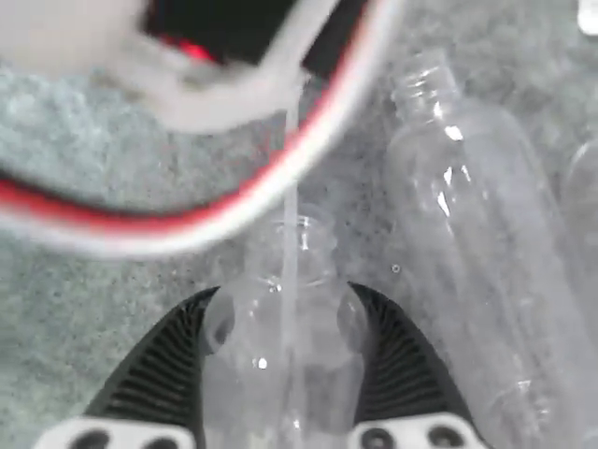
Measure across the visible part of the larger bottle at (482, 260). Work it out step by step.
Real size ≈ 5.3 cm
Opposite edges: (417, 286), (563, 228)
Size in the image = √((563 - 417)² + (286 - 228)²) = 157 px
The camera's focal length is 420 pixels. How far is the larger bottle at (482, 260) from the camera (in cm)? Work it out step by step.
Distance = focal length · real size / size in the image = 420 · 5.3 / 157 = 14.2 cm
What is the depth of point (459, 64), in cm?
14.2
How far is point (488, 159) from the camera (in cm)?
14.1
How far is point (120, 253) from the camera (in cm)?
14.3
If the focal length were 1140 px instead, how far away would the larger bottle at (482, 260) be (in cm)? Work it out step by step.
Distance = focal length · real size / size in the image = 1140 · 5.3 / 157 = 38.5 cm
